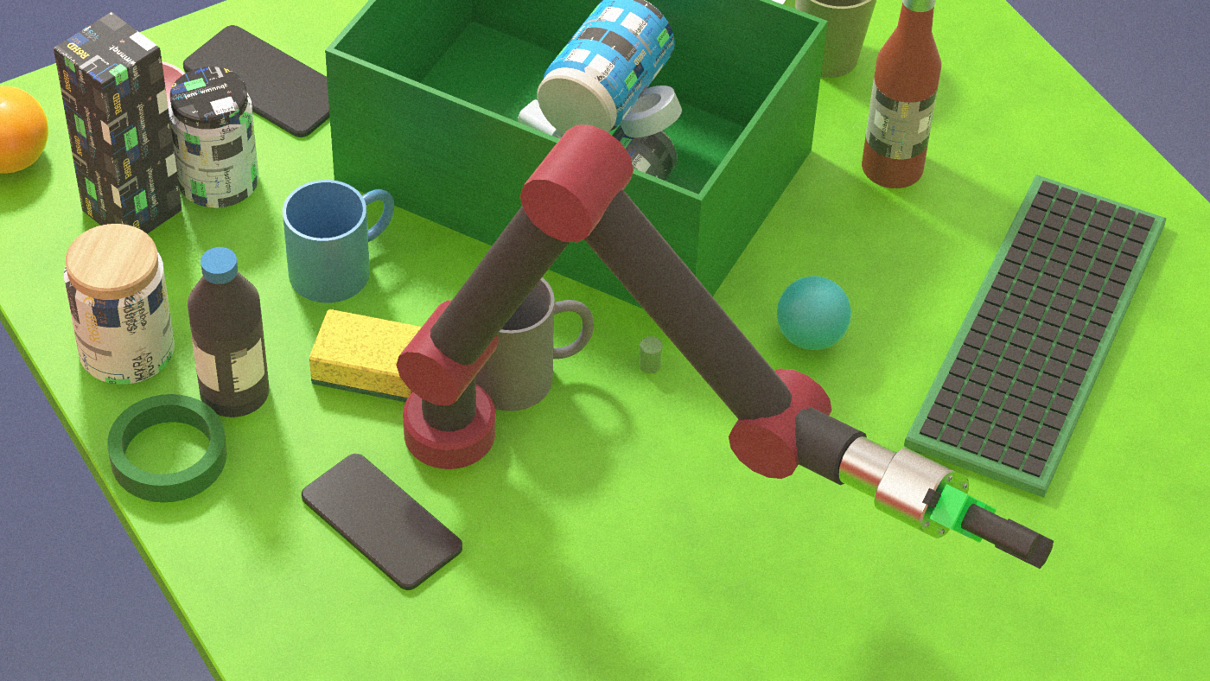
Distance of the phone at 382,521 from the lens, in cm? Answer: 227 cm
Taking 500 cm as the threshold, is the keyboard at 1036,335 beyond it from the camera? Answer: no
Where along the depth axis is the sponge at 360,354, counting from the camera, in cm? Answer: 235 cm
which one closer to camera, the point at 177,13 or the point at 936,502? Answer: the point at 936,502
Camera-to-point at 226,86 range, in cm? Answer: 245 cm
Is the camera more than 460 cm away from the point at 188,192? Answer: no
